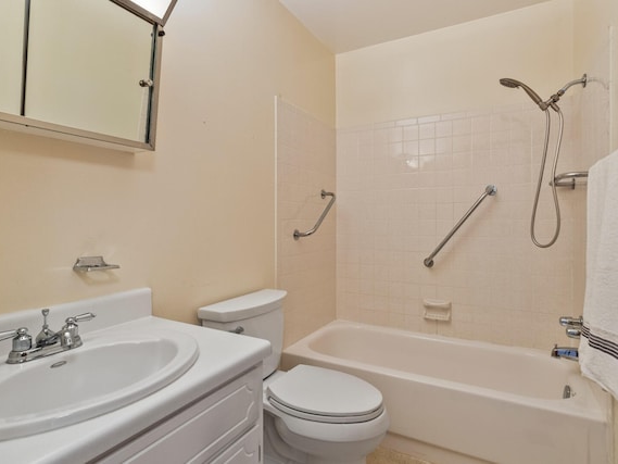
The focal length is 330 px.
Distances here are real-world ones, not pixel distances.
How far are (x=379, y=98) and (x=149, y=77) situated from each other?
1.63m

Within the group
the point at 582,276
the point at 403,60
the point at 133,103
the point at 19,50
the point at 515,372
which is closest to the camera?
the point at 19,50

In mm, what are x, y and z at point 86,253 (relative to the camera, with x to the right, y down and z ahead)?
(-665, 65, 1025)

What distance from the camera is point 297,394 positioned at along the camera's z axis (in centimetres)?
135

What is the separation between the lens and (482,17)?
1.98 m

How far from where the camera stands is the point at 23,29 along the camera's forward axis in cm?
86

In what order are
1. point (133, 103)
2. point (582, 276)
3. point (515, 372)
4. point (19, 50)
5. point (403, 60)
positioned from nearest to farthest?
1. point (19, 50)
2. point (133, 103)
3. point (582, 276)
4. point (515, 372)
5. point (403, 60)

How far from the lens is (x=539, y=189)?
68.2 inches

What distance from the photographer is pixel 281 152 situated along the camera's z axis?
1.88m

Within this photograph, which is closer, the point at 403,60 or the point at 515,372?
the point at 515,372

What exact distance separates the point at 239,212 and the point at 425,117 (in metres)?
1.39

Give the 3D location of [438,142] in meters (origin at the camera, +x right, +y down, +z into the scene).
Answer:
(0.84, -0.58, 2.12)

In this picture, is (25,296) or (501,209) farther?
(501,209)

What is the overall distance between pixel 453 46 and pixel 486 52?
21 centimetres

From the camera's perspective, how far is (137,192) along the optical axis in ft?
3.81

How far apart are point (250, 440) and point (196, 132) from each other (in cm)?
112

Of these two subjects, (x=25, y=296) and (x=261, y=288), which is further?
(x=261, y=288)

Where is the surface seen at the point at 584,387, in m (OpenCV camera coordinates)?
(1.25, 0.70, 1.45)

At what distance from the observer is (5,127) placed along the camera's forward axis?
85 centimetres

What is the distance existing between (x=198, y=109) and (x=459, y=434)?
182 centimetres

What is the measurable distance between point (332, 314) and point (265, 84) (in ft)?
5.25

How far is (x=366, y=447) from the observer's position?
48.9 inches

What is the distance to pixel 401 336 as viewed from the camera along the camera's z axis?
218 centimetres
